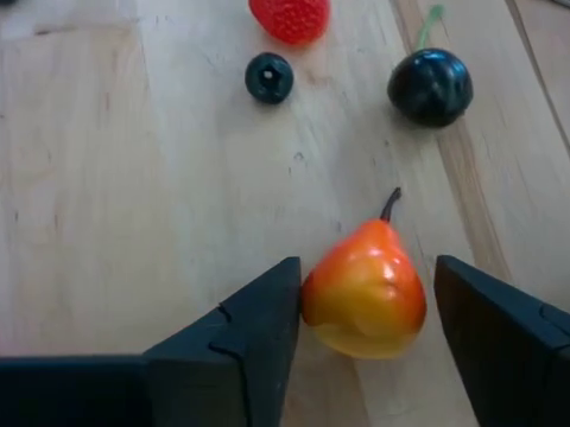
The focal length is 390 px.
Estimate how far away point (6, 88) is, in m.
0.121
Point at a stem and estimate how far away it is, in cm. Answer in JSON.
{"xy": [396, 195], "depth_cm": 12.1}
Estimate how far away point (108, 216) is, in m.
0.114
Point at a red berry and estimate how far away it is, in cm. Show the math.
Pixel: (292, 19)
Edges: (259, 22), (328, 22)
Size in pixels = 328 - 259 = 69 px
Actual size ~ 2.2 cm
Distance from the camera = focal length * actual size / size in pixels = 390 * 2.2 / 69 = 12.4 cm
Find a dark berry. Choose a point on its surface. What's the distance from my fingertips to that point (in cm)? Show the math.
Where the fingertips would meet: at (376, 278), depth ~ 10.9 cm
Dark berry: at (268, 76), depth ~ 11.8 cm
Ahead = object depth - fingertip depth = 11.8 - 10.9 = 0.9 cm
Right of the fingertips ~ -3.2 cm
Down from the fingertips ~ -6.0 cm
Distance = sqrt(ahead**2 + right**2 + down**2) = sqrt(0.9**2 + (-3.2)**2 + (-6.0)**2) = 6.9 cm
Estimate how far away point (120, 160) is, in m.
0.118
